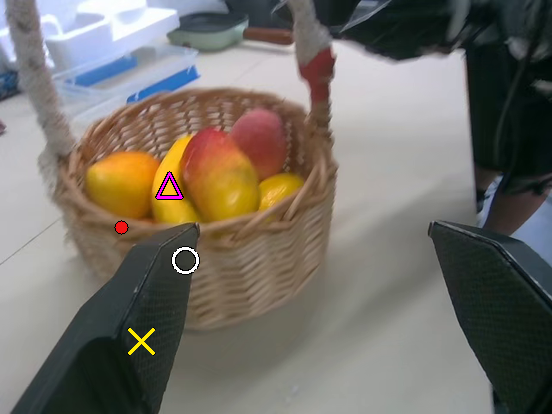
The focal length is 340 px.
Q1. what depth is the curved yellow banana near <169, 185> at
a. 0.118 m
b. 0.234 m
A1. b

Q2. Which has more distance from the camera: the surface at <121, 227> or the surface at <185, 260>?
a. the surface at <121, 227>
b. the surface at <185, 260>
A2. a

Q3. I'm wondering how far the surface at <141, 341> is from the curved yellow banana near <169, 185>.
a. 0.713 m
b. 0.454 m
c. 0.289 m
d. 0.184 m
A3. d

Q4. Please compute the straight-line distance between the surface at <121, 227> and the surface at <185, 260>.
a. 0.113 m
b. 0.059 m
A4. a

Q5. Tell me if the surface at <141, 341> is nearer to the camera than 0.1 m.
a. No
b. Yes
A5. b

